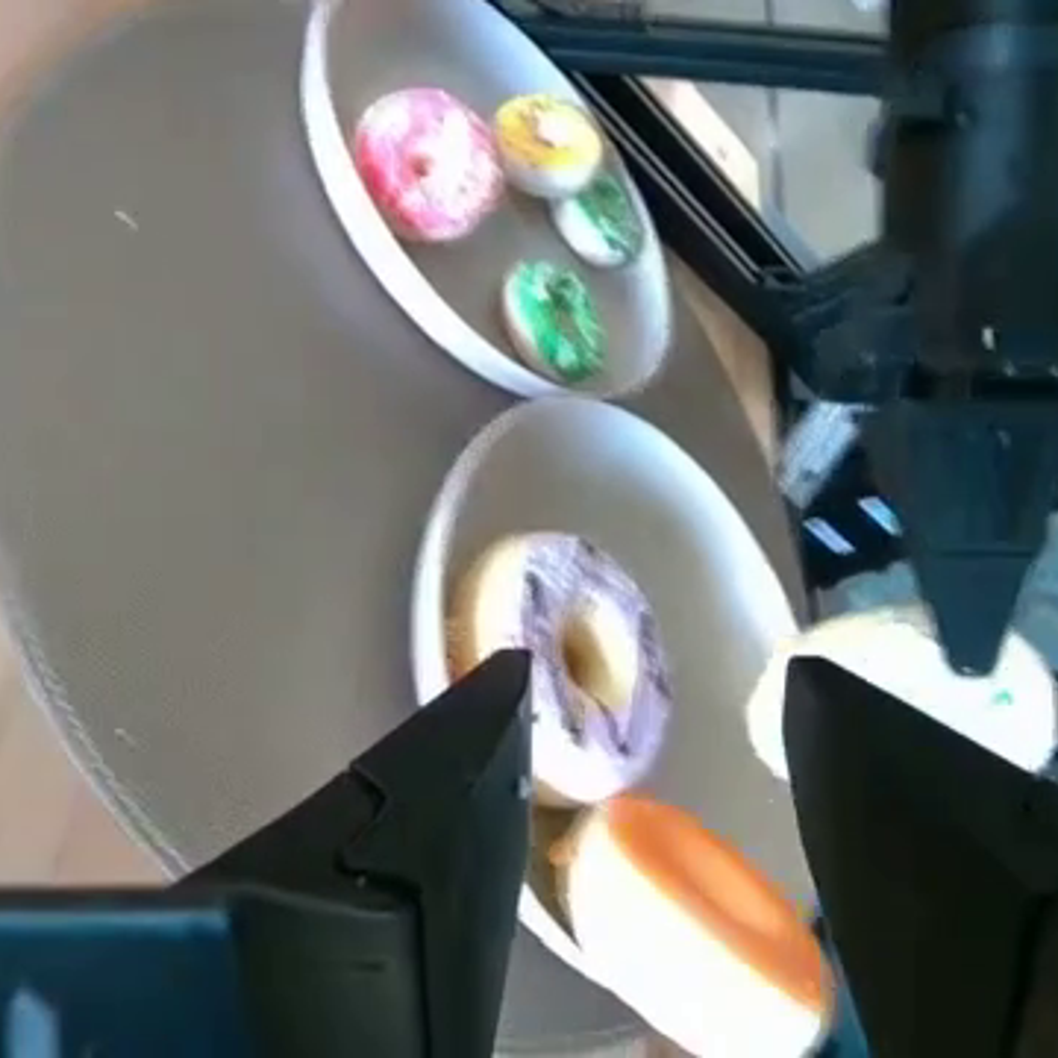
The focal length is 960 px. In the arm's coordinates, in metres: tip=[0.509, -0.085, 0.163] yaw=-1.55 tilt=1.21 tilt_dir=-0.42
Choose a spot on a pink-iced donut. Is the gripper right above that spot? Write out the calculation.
Pink-iced donut: at (427, 166)
Where the gripper would land: (68, 952)
Offset right in the picture ≈ 0.021 m
Offset up in the picture ≈ 0.267 m
Picture right, in the arm's axes = (cos(yaw), sin(yaw)) = (cos(-1.55), sin(-1.55)) = (0.021, -1.000)
Picture up, in the arm's axes = (-sin(yaw), cos(yaw)) = (1.000, 0.021)
Move = offset right · picture right + offset up · picture up = 0.021 · (0.021, -1.000) + 0.267 · (1.000, 0.021) = (0.267, -0.015) m
Goal = tip + move = (0.509, -0.085) + (0.267, -0.015) = (0.776, -0.100) m
Length of the move = √(0.267² + (-0.015)²) = 0.267 m
Lined up (within 0.02 m)? 0.267 ≥ 0.02, so no
